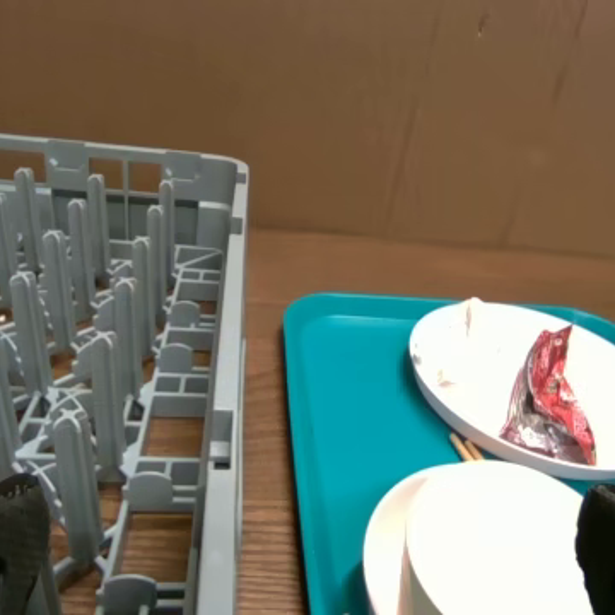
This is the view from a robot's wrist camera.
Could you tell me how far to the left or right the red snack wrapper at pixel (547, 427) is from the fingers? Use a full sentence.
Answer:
The left-right offset of the red snack wrapper at pixel (547, 427) with respect to the end effector is 14.7 centimetres right.
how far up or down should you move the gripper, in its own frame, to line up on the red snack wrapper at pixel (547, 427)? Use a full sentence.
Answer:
The gripper's vertical error to the red snack wrapper at pixel (547, 427), expressed in its own frame, is 14.9 centimetres down.
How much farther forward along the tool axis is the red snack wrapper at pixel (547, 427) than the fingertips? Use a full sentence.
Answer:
The approach-axis offset between the TCP and the red snack wrapper at pixel (547, 427) is 21.2 centimetres.
